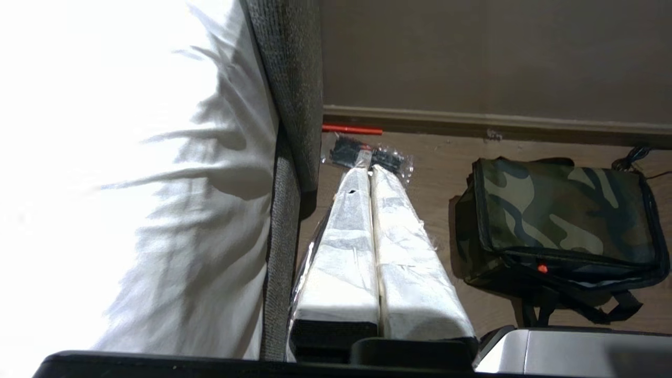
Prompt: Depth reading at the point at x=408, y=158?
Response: The camera is 34.6 inches from the point at x=408, y=158.

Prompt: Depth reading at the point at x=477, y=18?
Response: The camera is 24.0 inches from the point at x=477, y=18.

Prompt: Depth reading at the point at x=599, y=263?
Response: The camera is 23.4 inches from the point at x=599, y=263.

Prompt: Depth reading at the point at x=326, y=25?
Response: The camera is 25.6 inches from the point at x=326, y=25.

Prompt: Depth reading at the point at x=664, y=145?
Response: The camera is 34.5 inches from the point at x=664, y=145.

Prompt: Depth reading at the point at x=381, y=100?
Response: The camera is 32.5 inches from the point at x=381, y=100.

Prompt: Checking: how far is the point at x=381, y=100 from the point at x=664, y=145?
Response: About 29.5 inches apart.

